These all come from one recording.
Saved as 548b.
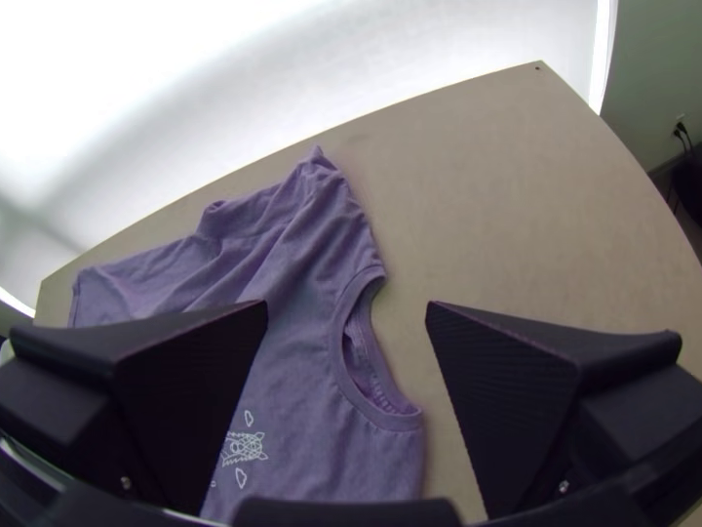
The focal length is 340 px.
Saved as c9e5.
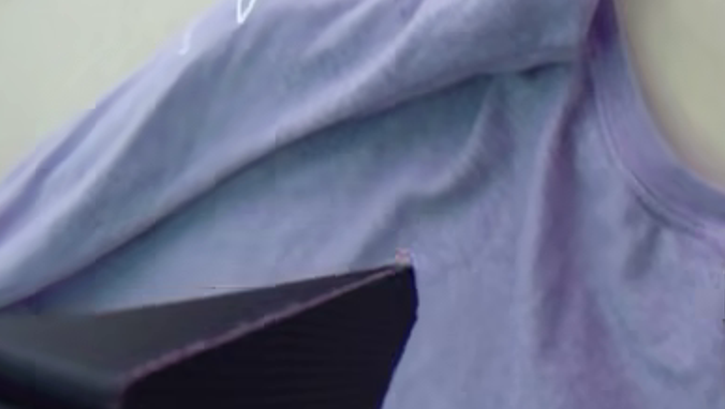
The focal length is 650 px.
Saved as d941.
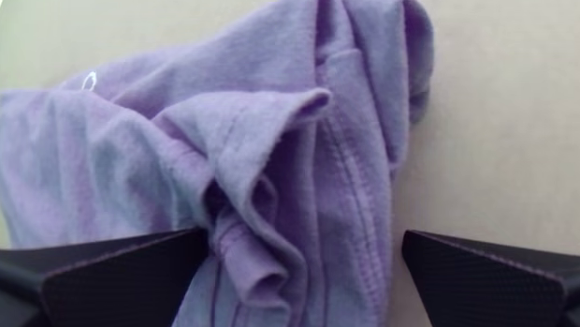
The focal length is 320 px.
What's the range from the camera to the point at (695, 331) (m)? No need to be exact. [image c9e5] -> 0.19 m.
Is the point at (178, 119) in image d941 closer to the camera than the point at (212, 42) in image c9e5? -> Yes.
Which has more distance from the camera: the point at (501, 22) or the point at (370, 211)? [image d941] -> The point at (501, 22).
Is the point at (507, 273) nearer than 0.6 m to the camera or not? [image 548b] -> Yes.
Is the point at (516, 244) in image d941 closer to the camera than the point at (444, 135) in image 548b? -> Yes.
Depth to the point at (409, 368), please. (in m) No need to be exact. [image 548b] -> 0.28 m.
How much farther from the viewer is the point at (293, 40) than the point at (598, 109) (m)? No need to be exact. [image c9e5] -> 0.06 m.
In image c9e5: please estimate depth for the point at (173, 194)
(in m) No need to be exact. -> 0.33 m.
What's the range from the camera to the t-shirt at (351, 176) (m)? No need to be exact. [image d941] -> 0.08 m.
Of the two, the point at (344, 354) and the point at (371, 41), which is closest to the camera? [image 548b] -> The point at (344, 354).
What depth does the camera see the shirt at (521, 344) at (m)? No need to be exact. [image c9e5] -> 0.23 m.
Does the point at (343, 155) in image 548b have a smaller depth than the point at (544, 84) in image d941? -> No.
